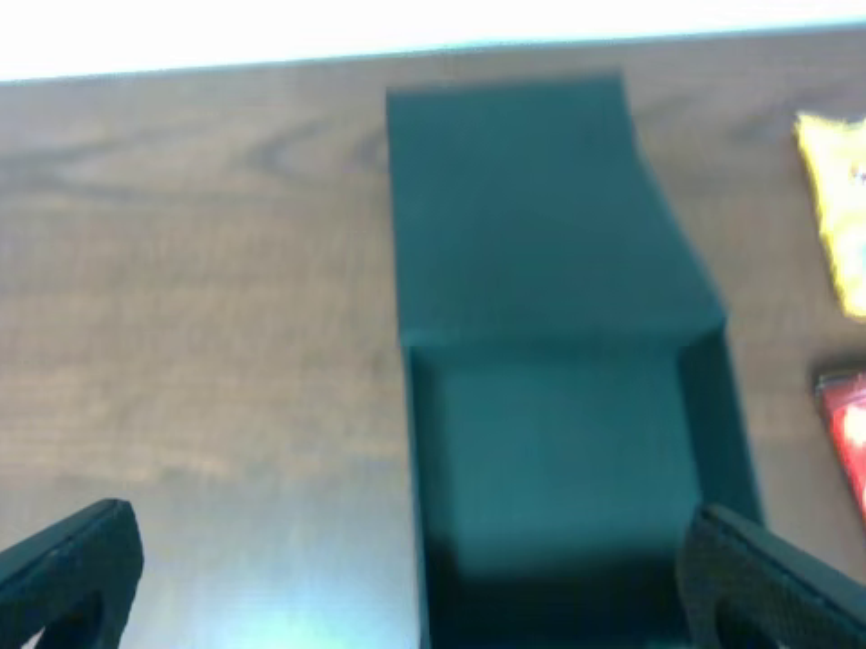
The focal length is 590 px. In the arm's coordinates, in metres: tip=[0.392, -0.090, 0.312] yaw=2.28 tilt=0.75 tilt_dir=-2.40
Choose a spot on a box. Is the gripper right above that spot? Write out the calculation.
Box: at (578, 433)
Spot straight below the gripper: (411, 510)
Gap right in the picture: about 0.117 m
Gap up in the picture: about 0.054 m
Picture right, in the arm's axes = (cos(yaw), sin(yaw)) = (cos(2.28), sin(2.28)) = (-0.651, 0.759)
Picture up, in the arm's axes = (-sin(yaw), cos(yaw)) = (-0.759, -0.651)
Move = gap right * picture right + gap up * picture up = 0.117 * (-0.651, 0.759) + 0.054 * (-0.759, -0.651) = (-0.117, 0.054) m
Goal = tip + move = (0.392, -0.090) + (-0.117, 0.054) = (0.275, -0.036) m
Length of the move = sqrt((-0.117)^2 + 0.054^2) = 0.129 m
Lined up (within 0.02 m)? 0.129 >= 0.02, so no
